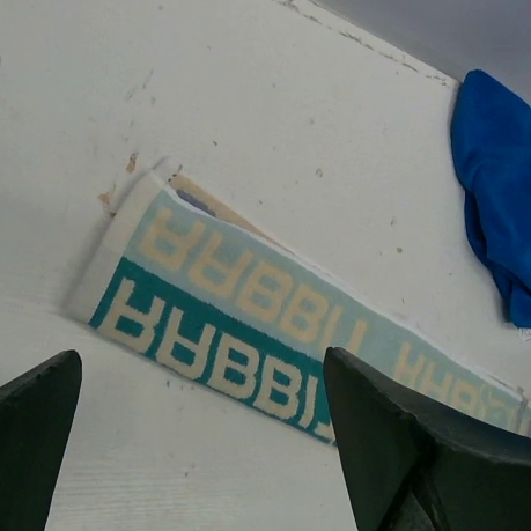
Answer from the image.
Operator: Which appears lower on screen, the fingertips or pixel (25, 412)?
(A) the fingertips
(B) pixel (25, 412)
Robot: (B) pixel (25, 412)
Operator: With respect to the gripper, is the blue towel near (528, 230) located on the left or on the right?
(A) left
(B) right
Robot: (B) right
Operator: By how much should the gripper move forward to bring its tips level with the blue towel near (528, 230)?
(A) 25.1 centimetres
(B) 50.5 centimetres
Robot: (A) 25.1 centimetres
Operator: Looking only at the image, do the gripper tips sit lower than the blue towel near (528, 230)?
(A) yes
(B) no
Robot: (A) yes
